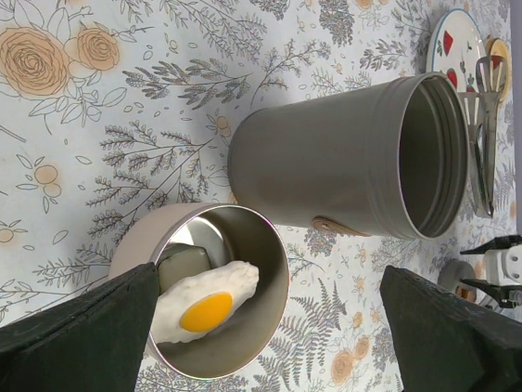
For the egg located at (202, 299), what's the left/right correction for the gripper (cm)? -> Left 4.7 cm
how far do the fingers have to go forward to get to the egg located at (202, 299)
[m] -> 0.051 m
